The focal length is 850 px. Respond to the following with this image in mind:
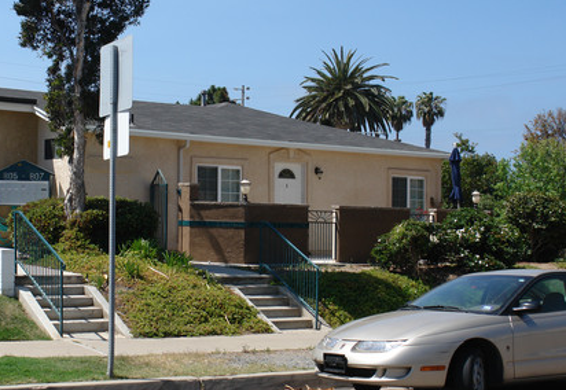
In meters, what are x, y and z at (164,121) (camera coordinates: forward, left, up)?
(21.42, 3.01, 1.86)

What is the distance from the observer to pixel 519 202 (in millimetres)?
25531

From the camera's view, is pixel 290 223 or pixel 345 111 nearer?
pixel 290 223

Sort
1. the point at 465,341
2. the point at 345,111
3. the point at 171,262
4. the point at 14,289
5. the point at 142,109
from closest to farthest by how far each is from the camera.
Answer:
the point at 465,341
the point at 14,289
the point at 171,262
the point at 142,109
the point at 345,111

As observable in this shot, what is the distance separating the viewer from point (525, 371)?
9.15 m

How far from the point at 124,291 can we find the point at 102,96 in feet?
17.2

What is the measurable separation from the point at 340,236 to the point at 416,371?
35.3 feet

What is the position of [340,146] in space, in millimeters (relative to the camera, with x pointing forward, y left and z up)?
(23140, -1539, 1320)

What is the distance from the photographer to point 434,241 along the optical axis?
59.4 feet

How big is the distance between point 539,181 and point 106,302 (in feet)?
95.5

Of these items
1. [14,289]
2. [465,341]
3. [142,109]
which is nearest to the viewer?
[465,341]

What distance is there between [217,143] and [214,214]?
11.9ft

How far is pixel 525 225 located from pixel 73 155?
13904 millimetres

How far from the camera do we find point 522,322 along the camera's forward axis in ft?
30.5

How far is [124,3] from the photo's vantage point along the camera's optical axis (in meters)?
17.9

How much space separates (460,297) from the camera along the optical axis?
32.5 feet

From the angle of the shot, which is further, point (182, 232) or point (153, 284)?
point (182, 232)

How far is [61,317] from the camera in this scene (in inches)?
482

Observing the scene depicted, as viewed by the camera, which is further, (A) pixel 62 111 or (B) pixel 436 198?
(B) pixel 436 198

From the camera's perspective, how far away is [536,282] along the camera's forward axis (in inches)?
385

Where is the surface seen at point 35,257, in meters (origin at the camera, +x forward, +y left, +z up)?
(14.15, 4.17, -1.05)

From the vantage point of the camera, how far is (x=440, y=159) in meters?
25.7

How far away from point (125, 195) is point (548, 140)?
2663 centimetres
